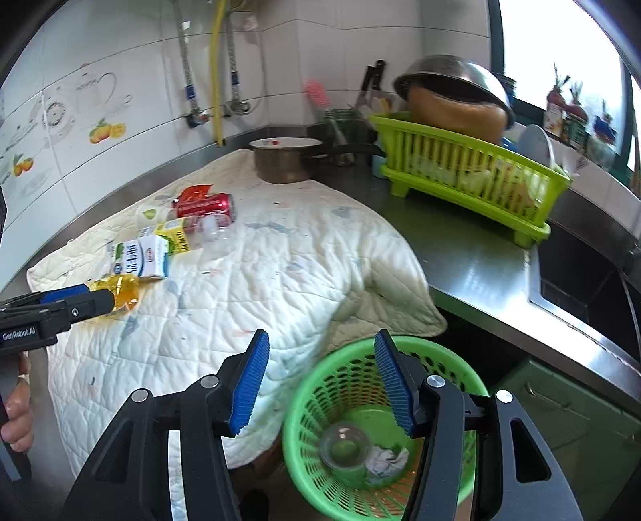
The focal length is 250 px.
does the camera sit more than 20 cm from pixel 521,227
Yes.
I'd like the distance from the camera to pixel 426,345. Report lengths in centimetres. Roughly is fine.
Roughly 32 cm.
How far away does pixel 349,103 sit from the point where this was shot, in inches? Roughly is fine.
Roughly 28 in.
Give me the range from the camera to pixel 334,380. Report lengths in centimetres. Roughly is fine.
Roughly 33 cm from the viewpoint.
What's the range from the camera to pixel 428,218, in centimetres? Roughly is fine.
Estimated at 45 cm.
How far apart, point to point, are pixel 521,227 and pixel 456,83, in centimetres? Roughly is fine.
29 cm
